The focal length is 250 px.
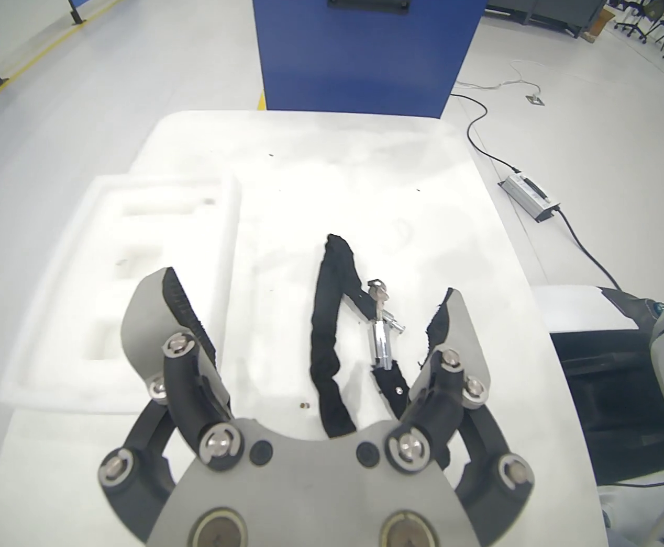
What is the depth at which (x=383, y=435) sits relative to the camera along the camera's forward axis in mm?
62

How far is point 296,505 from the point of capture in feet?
0.161

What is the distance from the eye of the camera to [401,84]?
523mm

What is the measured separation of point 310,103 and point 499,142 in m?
1.545

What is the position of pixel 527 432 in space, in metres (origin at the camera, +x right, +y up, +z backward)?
(0.196, -0.159, -0.244)

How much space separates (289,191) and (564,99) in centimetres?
283.2

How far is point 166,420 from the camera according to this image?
0.075 meters

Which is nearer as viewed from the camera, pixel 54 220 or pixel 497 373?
pixel 497 373

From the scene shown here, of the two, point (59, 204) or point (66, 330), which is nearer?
point (66, 330)

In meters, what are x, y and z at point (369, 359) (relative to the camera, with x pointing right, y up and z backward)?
(0.040, -0.093, -0.270)

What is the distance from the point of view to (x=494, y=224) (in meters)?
0.383

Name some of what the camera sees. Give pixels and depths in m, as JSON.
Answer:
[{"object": "chromed cylinder", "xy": [382, 343], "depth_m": 0.268}, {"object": "key", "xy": [379, 293], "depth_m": 0.290}, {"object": "grey power adapter", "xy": [529, 200], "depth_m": 1.239}]

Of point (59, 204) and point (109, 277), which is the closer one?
point (109, 277)

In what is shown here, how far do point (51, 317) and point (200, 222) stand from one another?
0.604ft

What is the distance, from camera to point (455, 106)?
1.735 metres

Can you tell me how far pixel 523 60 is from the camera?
230.9cm

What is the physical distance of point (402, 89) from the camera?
0.529m

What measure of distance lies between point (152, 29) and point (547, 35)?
4.506m
